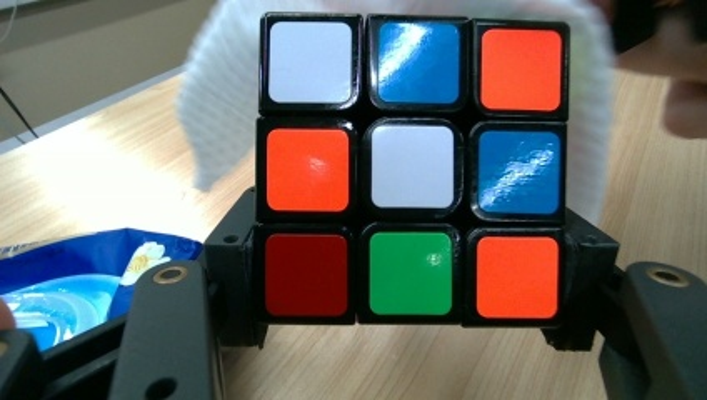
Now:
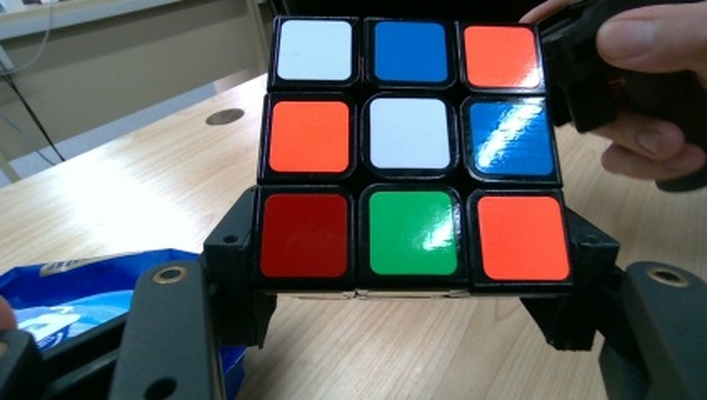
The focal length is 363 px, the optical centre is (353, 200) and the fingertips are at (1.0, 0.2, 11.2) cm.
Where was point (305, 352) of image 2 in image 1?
[279, 333]
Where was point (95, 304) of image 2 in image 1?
[45, 291]
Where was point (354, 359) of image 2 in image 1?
[331, 339]
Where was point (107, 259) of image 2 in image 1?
[55, 242]
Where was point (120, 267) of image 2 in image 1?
[72, 250]
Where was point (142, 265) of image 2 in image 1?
[95, 248]
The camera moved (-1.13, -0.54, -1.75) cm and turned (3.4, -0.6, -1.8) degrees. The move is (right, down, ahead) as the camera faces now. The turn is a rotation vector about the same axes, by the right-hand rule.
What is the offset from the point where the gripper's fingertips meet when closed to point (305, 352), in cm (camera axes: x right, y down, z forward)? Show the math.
In image 1: (279, 333)
Lens distortion: small
Corrected for the turn = (279, 333) rotated by (-3.4, 0.6, 1.8) degrees = (277, 355)
Disparity in x = 277 - 305 = -28 px
Pixels from centre = 277 - 353 = -76 px
Depth = (focal length * move right - pixels from centre * move ahead) / disparity = (363 * (-1.13) - (-76) * (-1.75)) / (-28) = (-410.19 - 133) / (-28) = -543.19 / (-28) = 19.4 cm
Right of the camera = (x - centre x) * depth / focal length = (305 - 353) * 19.4 / 363 = -2.6 cm
Down from the camera = (y - centre y) * depth / focal length = (352 - 200) * 19.4 / 363 = 8.1 cm
Offset = (right, down, depth) - fingertips = (-2.6, 8.1, 19.4) - (1.0, 0.2, 11.2) = (-3.6, 7.9, 8.2) cm
Would closing now pinch that exact spot? no
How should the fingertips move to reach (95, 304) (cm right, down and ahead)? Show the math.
In image 1: (45, 291)
Lens distortion: small
Corrected for the turn = (45, 291) rotated by (-3.4, 0.6, 1.8) degrees = (44, 304)
Disparity in x = 44 - 95 = -51 px
Pixels from centre = 44 - 353 = -309 px
Depth = (focal length * move right - pixels from centre * move ahead) / disparity = (363 * (-1.13) - (-309) * (-1.75)) / (-51) = (-410.19 - 540.75) / (-51) = -950.94 / (-51) = 18.6 cm
Right of the camera = (x - centre x) * depth / focal length = (95 - 353) * 18.6 / 363 = -13.2 cm
Down from the camera = (y - centre y) * depth / focal length = (304 - 200) * 18.6 / 363 = 5.3 cm
Offset = (right, down, depth) - fingertips = (-13.2, 5.3, 18.6) - (1.0, 0.2, 11.2) = (-14.2, 5.1, 7.4) cm
Would closing now pinch that exact spot? no
